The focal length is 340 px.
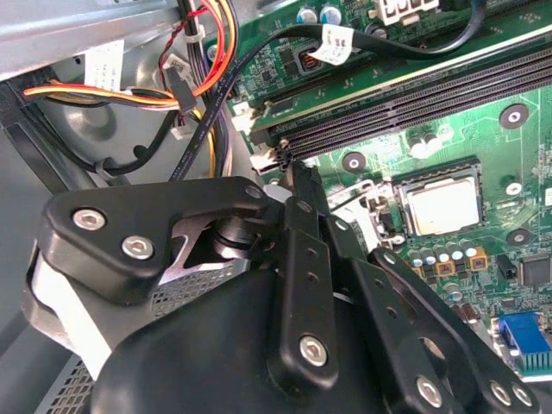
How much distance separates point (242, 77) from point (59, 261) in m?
0.12

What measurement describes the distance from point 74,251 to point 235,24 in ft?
0.32

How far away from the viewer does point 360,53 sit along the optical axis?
0.476 feet

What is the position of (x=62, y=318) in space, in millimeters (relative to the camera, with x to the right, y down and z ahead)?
(-44, 24, 71)

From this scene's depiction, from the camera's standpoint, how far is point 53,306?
7.2cm

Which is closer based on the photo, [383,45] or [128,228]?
[128,228]

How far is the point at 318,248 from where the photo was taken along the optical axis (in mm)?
97

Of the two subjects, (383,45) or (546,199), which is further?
(546,199)

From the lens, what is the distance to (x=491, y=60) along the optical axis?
14.6 centimetres

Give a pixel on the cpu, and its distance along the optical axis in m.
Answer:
(443, 208), 0.181 m

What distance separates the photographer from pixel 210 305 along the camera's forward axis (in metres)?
0.07

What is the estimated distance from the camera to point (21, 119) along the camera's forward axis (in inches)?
4.91

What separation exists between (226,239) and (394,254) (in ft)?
0.20

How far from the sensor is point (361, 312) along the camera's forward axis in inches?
3.39

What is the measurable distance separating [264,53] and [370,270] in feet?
0.36

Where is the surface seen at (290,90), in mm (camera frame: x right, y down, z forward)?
(7, -53, 158)

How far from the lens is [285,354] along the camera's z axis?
0.06m

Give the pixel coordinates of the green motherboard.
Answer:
[482, 130]

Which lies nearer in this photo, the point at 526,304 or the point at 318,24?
the point at 318,24
